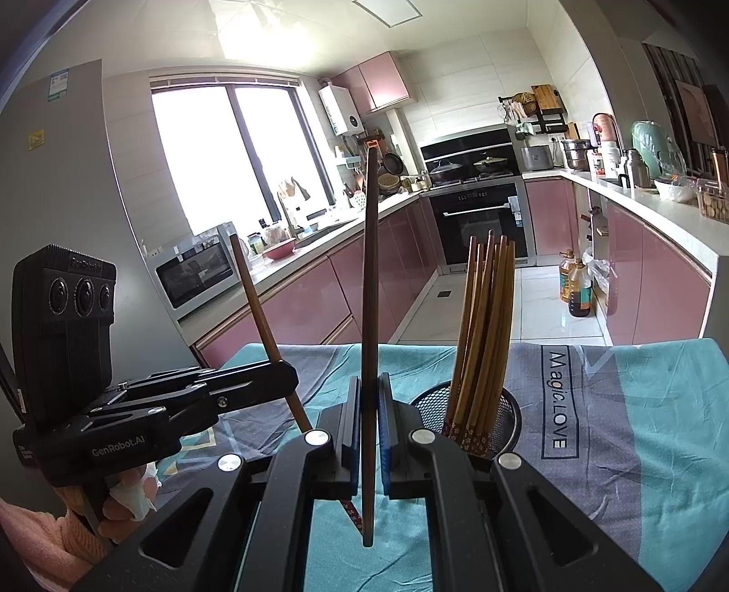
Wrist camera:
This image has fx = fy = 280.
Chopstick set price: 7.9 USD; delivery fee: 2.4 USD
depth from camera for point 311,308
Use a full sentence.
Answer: The estimated depth of point 311,308 from the camera is 112cm.
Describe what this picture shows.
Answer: A black gripper holds a chopstick upright beside a mesh holder full of chopsticks, while another gripper held by a person holds a second chopstick, with a kitchen with pink cabinets behind.
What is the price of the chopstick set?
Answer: The chopstick set costs 7.9 USD.
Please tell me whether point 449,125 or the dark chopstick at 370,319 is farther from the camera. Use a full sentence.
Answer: As for point 449,125 and the dark chopstick at 370,319, the farther away is point 449,125.
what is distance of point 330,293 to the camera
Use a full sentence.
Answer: Point 330,293 lies at roughly 123cm from the camera.
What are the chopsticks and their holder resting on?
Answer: The holder stands on a table covered with a teal and grey cloth.
